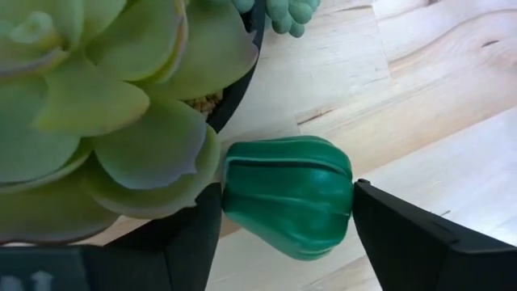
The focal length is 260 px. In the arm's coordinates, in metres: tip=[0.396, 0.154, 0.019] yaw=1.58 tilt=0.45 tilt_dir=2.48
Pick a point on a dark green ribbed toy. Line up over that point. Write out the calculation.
Dark green ribbed toy: pixel (287, 194)
Where the gripper would land: (285, 193)
Error right in the image: about -0.004 m
Error up in the image: about 0.002 m
Image right, in the arm's axes = (cos(yaw), sin(yaw)) = (cos(1.58), sin(1.58)) = (-0.009, 1.000)
Image up, in the arm's axes = (-sin(yaw), cos(yaw)) = (-1.000, -0.009)
Move = error right * image right + error up * image up = -0.004 * (-0.009, 1.000) + 0.002 * (-1.000, -0.009) = (-0.002, -0.004) m
Goal = tip + move = (0.396, 0.154) + (-0.002, -0.004) = (0.394, 0.150) m
Length of the move = sqrt((-0.002)^2 + (-0.004)^2) = 0.004 m
Lined up before the move (within 0.02 m)? 0.004 < 0.02, so yes
